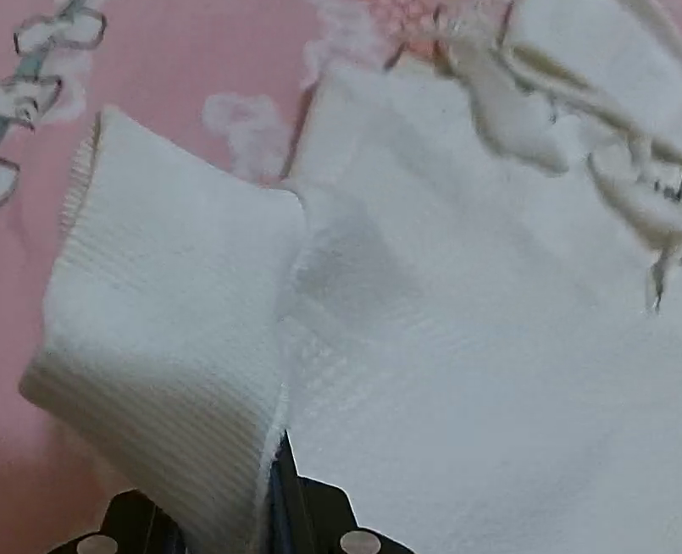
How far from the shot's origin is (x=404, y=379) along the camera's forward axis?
0.241m

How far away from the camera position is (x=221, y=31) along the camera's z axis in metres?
0.311

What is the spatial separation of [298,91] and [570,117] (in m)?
0.191

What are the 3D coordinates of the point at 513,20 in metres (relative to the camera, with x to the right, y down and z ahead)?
(0.141, -0.194, 0.353)

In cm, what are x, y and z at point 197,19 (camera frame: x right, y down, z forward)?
(-8.7, -17.4, 31.1)

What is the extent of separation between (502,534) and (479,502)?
0.023m

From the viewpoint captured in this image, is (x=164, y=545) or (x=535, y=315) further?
(x=535, y=315)

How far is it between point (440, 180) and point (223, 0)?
0.194 meters

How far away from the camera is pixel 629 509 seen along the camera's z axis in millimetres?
249

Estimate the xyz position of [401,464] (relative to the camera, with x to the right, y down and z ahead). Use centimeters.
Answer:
(3.0, 8.3, 22.6)

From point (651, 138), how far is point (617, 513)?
264mm

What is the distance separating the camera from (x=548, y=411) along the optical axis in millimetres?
260

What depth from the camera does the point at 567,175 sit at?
1.053ft

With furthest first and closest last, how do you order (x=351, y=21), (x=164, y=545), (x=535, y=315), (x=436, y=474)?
(x=351, y=21), (x=535, y=315), (x=436, y=474), (x=164, y=545)

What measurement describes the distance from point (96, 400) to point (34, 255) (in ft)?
0.626

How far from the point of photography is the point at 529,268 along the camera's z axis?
28.7 cm

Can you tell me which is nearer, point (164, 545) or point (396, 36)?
point (164, 545)

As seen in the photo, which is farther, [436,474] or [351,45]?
[351,45]

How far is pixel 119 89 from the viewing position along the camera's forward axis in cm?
27.7

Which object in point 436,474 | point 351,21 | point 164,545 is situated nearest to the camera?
point 164,545

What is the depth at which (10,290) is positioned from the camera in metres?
0.221

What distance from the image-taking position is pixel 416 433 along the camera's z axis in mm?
234

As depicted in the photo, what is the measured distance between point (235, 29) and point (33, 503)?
30.4 centimetres
